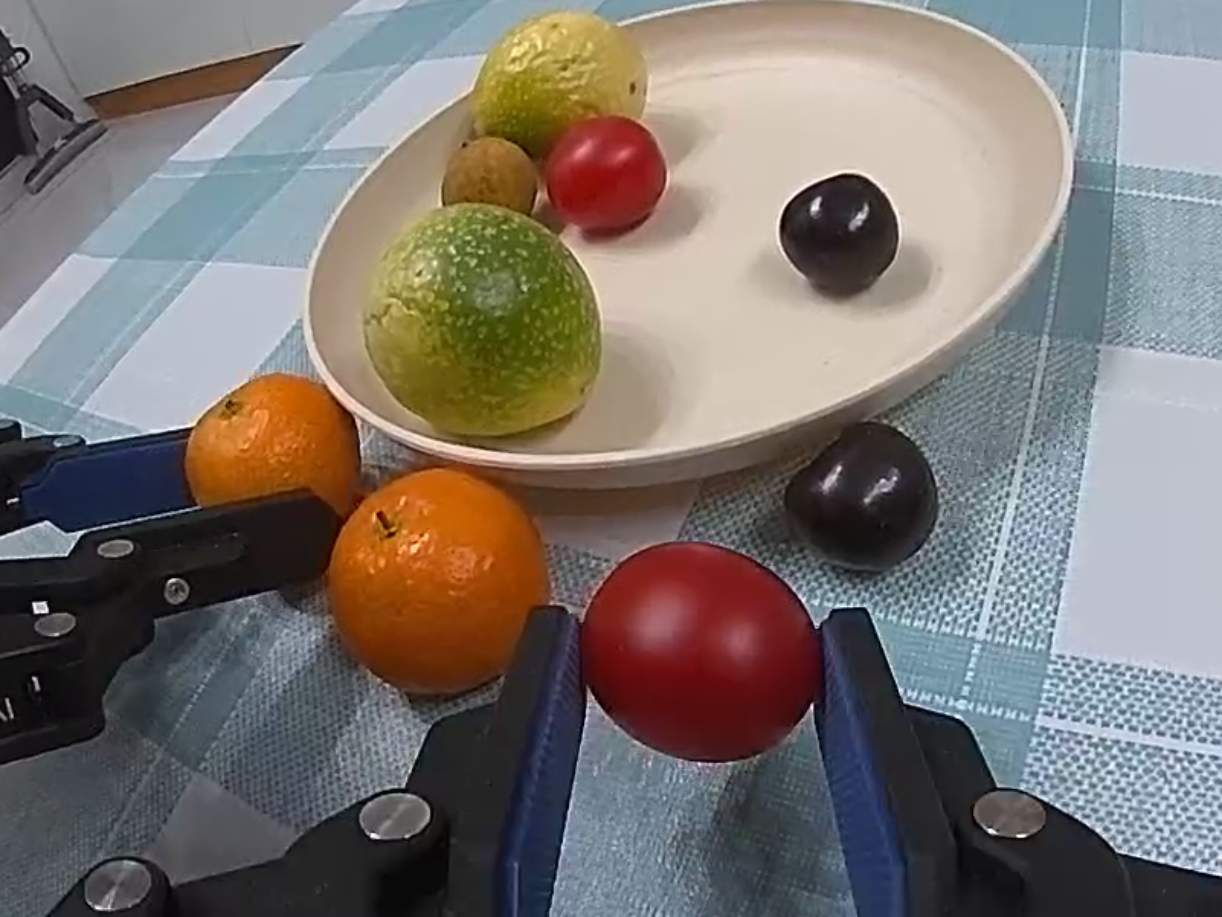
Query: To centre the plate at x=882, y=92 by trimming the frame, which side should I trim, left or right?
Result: Left
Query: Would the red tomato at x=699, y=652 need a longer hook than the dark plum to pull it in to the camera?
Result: No
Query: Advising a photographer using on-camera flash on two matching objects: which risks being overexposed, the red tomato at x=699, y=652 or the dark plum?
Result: The red tomato
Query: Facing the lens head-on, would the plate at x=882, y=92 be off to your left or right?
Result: Left
